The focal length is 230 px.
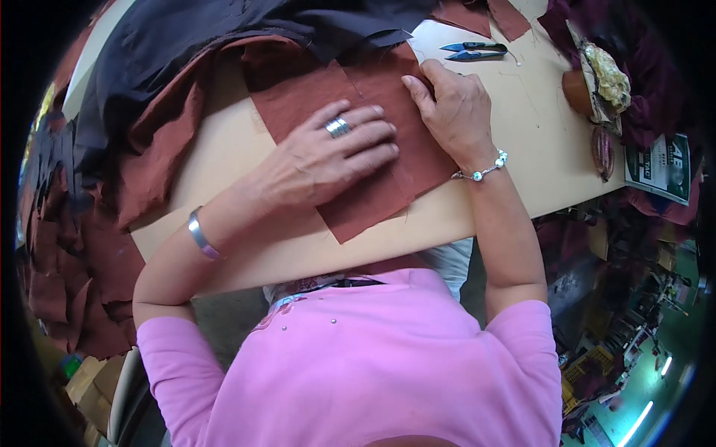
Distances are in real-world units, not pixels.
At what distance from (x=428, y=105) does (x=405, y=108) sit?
1.32 inches

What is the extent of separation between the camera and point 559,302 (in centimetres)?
130.4

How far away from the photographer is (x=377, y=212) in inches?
9.15

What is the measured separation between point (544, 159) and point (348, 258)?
0.295 meters

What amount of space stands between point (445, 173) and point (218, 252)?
0.241 meters

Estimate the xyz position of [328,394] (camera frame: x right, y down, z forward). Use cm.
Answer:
(-3.0, 12.6, 14.6)

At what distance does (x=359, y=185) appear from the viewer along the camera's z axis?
221 mm

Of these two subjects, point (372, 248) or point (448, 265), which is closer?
point (372, 248)

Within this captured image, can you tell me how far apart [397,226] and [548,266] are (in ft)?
2.536

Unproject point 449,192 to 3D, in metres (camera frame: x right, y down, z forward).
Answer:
(0.090, -0.046, 0.236)

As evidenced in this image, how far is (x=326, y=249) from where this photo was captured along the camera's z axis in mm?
240

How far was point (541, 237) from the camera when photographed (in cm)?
62.6

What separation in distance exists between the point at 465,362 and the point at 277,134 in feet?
0.902

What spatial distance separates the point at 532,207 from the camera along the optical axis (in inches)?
9.66

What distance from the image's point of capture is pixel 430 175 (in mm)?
227

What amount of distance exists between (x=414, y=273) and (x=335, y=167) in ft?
0.591

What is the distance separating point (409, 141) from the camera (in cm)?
21.8

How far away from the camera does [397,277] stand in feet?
0.944

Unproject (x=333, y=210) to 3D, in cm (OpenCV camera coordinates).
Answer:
(-3.3, -2.5, 22.9)

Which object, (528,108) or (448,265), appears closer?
(528,108)
